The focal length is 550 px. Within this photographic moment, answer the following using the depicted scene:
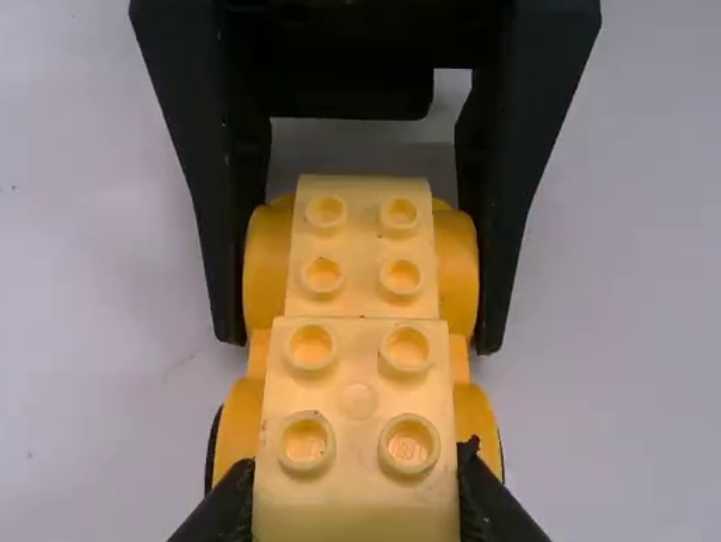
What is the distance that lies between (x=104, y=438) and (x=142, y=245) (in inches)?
2.33

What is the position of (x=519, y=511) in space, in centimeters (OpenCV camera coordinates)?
(2.1, 3.2, 7.1)

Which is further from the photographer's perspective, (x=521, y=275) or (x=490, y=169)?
(x=521, y=275)

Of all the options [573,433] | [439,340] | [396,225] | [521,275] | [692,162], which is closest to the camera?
[439,340]

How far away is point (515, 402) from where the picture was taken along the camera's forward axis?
0.144 metres

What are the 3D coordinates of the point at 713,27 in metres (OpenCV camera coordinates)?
(0.148, -0.102, 0.232)

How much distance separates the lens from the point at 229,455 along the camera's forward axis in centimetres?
10.2

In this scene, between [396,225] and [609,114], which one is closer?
[396,225]

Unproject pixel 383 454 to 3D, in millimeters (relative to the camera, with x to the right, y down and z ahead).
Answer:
(3, 28, 82)

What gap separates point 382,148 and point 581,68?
3.37 inches

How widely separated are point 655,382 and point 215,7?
0.468ft

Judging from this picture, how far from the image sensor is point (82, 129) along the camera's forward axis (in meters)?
0.191

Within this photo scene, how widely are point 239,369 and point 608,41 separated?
19.6cm

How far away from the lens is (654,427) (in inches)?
5.57

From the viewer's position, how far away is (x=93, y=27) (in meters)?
0.222

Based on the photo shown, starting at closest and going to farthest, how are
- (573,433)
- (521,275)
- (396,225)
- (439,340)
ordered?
(439,340), (396,225), (573,433), (521,275)

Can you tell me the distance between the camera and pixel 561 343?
15.3 centimetres

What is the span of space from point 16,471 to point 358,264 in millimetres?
99

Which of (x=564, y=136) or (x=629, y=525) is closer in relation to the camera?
(x=629, y=525)

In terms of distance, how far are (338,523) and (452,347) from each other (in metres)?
0.052

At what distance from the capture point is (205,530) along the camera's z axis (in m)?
0.066

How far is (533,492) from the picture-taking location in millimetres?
132

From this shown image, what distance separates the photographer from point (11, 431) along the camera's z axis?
5.36 inches
